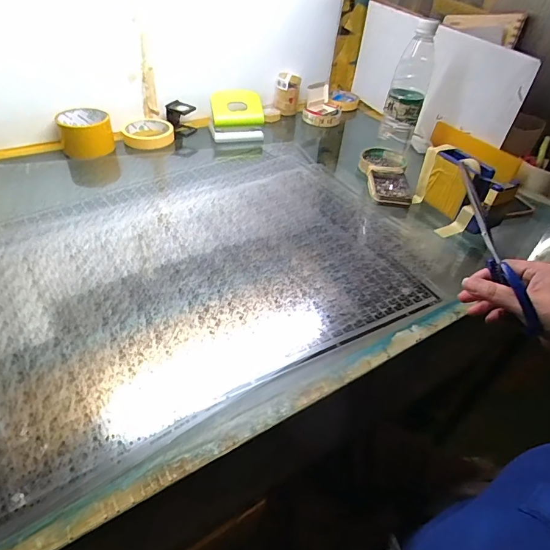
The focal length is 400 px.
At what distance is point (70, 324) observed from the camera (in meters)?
0.406

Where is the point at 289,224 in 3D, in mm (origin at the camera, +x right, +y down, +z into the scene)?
(20, -73, 567)

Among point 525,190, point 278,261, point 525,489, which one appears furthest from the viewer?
point 525,190

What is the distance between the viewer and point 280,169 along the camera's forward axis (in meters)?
0.692

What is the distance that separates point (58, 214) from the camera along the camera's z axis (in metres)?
0.544

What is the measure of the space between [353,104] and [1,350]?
0.884 metres

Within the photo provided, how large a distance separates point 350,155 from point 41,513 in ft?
3.188

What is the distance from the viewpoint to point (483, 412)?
1138 mm

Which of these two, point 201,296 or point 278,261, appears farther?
point 278,261

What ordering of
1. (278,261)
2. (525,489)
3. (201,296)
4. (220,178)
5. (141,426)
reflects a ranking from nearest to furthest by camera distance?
(525,489) → (141,426) → (201,296) → (278,261) → (220,178)

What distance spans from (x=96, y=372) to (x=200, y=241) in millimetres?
217

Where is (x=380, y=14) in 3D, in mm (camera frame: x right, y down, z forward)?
(217, -537, 816)

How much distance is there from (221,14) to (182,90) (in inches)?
17.15

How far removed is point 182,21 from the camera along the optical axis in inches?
49.69

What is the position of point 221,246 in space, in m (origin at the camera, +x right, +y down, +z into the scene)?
(-0.071, -0.038, 0.519)

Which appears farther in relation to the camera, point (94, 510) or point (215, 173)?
point (215, 173)

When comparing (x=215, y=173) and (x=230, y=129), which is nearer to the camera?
(x=215, y=173)

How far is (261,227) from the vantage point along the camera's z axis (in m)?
0.560

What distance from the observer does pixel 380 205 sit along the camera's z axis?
2.055 ft

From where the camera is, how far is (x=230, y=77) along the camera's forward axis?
1.387 m

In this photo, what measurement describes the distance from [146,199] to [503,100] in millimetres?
636

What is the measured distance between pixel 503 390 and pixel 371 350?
898mm

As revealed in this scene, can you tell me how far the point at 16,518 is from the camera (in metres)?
0.279
